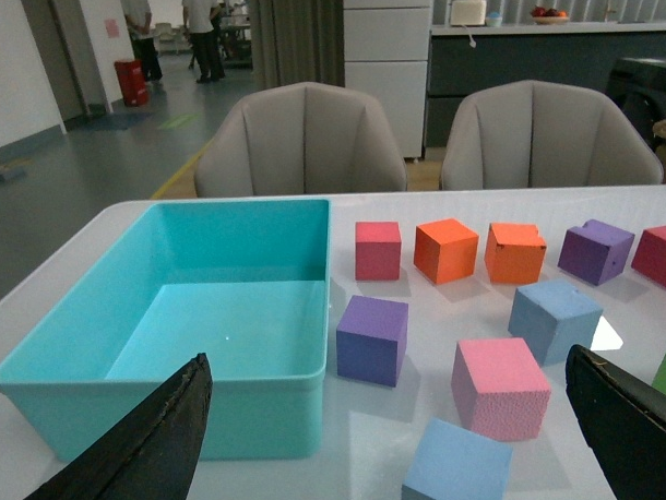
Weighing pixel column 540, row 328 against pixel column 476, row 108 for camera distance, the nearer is pixel column 540, row 328.
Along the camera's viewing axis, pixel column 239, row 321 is 52.2 cm out.
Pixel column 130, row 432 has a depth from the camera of 7.3 cm.
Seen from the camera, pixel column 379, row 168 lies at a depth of 96.1 cm.
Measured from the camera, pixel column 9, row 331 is 52.3 cm away.
